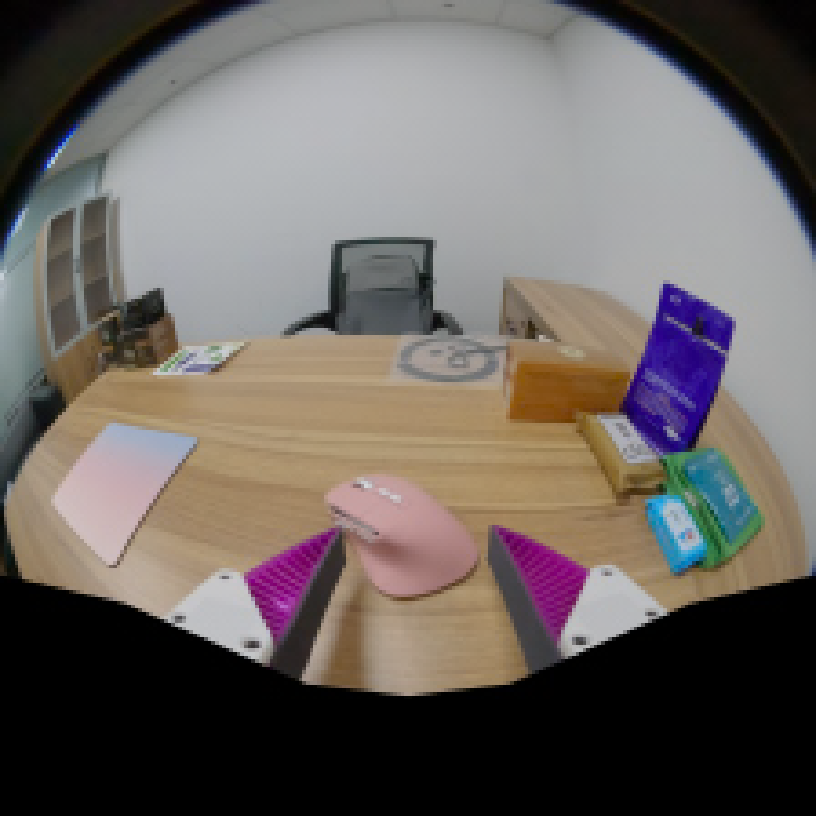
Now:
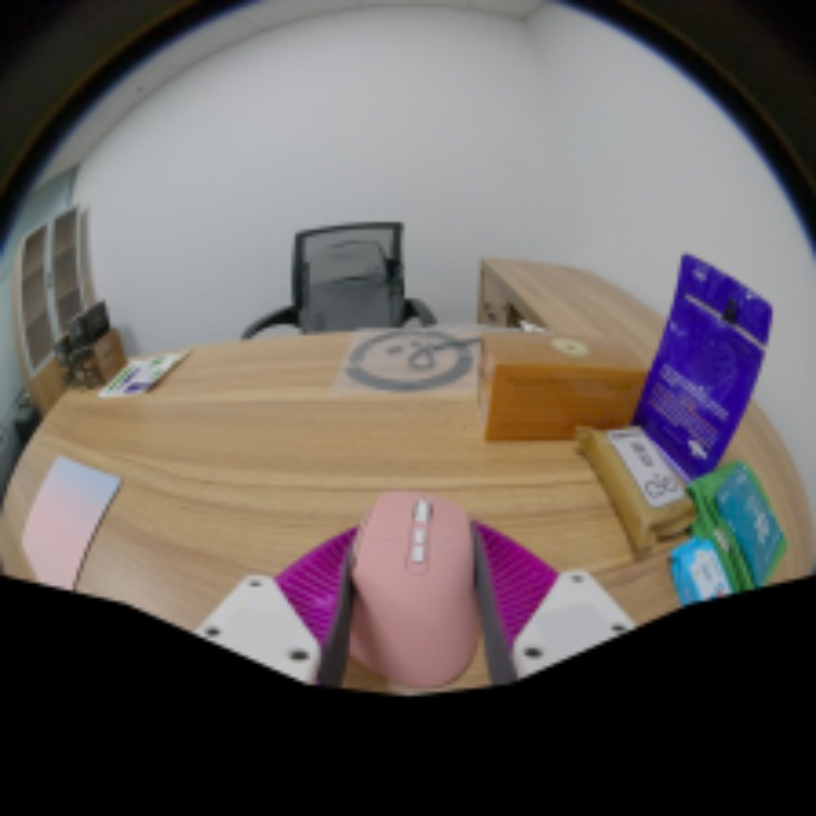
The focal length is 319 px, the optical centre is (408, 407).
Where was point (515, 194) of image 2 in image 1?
[538, 216]
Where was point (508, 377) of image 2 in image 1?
[526, 371]
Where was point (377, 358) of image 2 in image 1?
[422, 357]
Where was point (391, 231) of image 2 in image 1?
[424, 247]
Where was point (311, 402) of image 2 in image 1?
[372, 386]
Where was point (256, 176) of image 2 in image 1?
[294, 184]
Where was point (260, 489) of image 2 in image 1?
[340, 444]
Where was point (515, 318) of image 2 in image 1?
[533, 332]
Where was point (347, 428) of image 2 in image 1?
[404, 405]
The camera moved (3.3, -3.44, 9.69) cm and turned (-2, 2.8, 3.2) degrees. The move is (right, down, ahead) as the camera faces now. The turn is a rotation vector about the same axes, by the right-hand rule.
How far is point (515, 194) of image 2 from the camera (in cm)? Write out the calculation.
Same point in image 1: (538, 216)
Lens distortion: too large to triangulate
Depth by eye: about 122.0 cm
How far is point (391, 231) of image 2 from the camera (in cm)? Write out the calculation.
Same point in image 1: (424, 247)
Lens distortion: too large to triangulate
Depth by eye: about 106.0 cm
